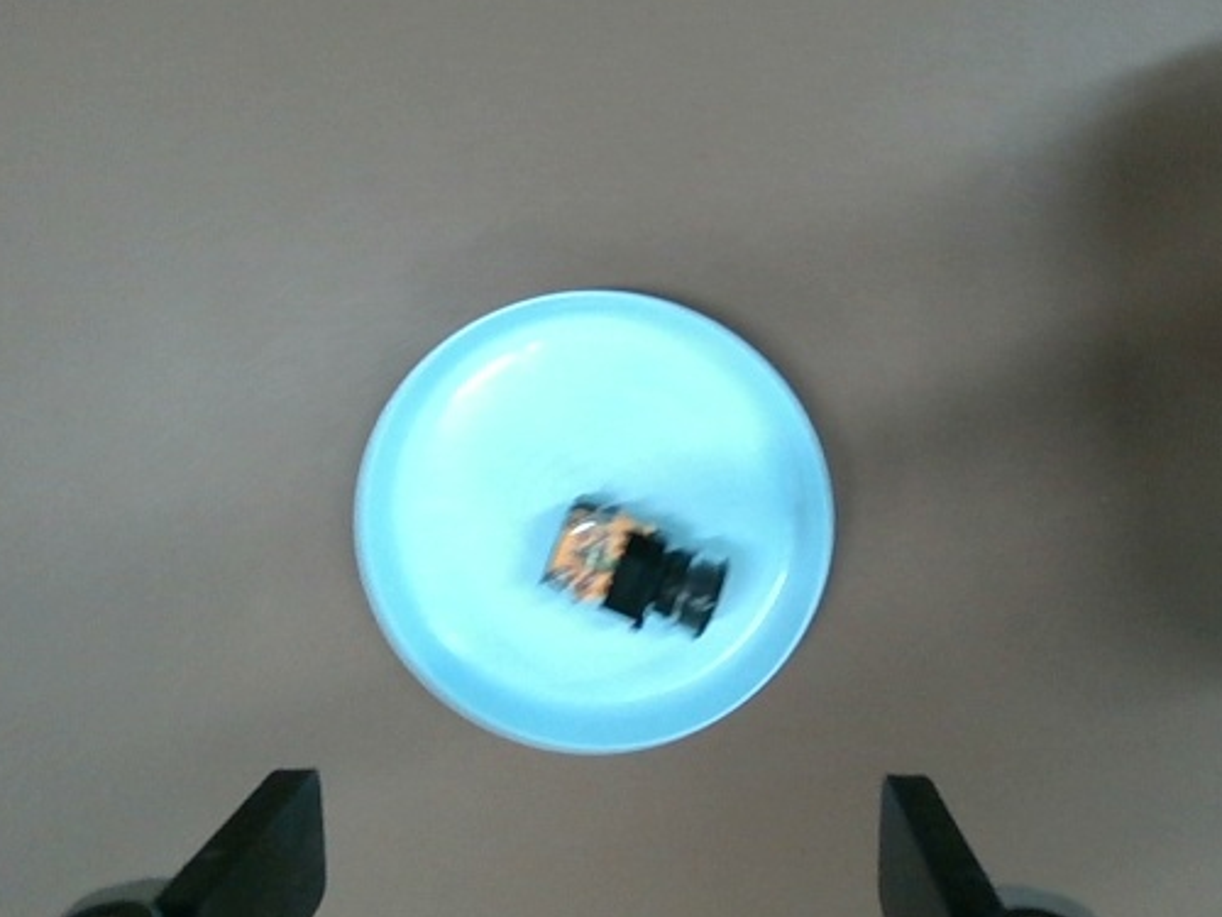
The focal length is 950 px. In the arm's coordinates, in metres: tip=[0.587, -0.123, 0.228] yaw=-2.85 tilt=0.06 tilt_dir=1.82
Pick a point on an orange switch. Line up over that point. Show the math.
Orange switch: at (631, 570)
Spot straight below the gripper: (634, 556)
Error right in the image ≈ 0.000 m
Error up in the image ≈ -0.005 m
Image right, in the arm's axes = (cos(yaw), sin(yaw)) = (cos(-2.85), sin(-2.85)) = (-0.958, -0.287)
Image up, in the arm's axes = (-sin(yaw), cos(yaw)) = (0.287, -0.958)
Move = error right · image right + error up · image up = 0.000 · (-0.958, -0.287) + (-0.005) · (0.287, -0.958) = (-0.001, 0.005) m
Target = tip + move = (0.587, -0.123) + (-0.001, 0.005) = (0.586, -0.118) m
Length of the move = √((-0.001)² + 0.005²) = 0.005 m
Lined up before moving (within 0.02 m)? 0.005 < 0.02, so yes
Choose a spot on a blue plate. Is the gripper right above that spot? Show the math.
Blue plate: at (458, 421)
Spot straight below the gripper: (634, 556)
Error right in the image ≈ -0.070 m
Error up in the image ≈ 0.050 m
Image right, in the arm's axes = (cos(yaw), sin(yaw)) = (cos(-2.85), sin(-2.85)) = (-0.958, -0.287)
Image up, in the arm's axes = (-sin(yaw), cos(yaw)) = (0.287, -0.958)
Move = error right · image right + error up · image up = -0.070 · (-0.958, -0.287) + 0.050 · (0.287, -0.958) = (0.081, -0.028) m
Target = tip + move = (0.587, -0.123) + (0.081, -0.028) = (0.668, -0.151) m
Length of the move = √(0.081² + (-0.028)²) = 0.086 m
Lined up (within 0.02 m)? 0.086 ≥ 0.02, so no
